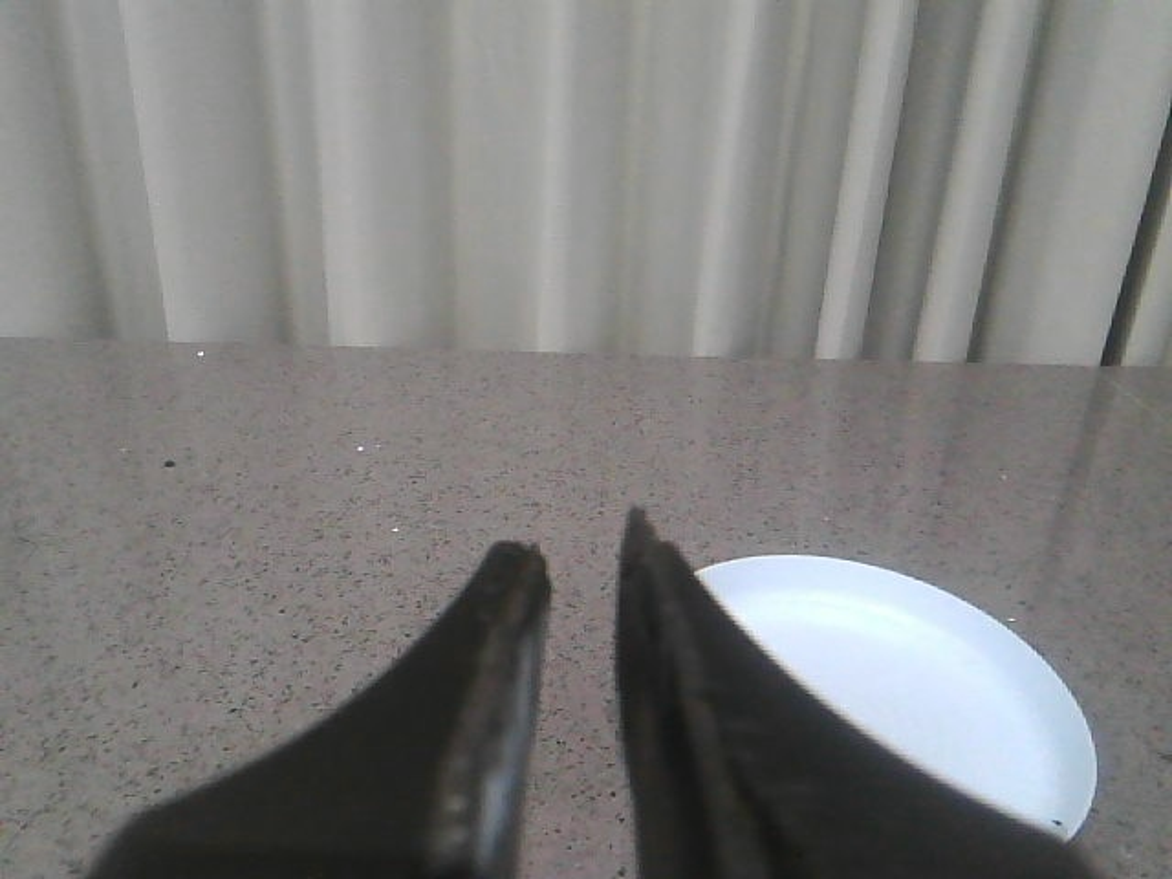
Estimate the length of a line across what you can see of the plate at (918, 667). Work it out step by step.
Real size ≈ 17.1 cm
Edges: (741, 559), (1096, 779)
Size in pixels = √((1096 - 741)² + (779 - 559)²) = 418 px
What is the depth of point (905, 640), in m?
0.43
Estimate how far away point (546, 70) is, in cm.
66.7
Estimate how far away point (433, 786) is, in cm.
6.3
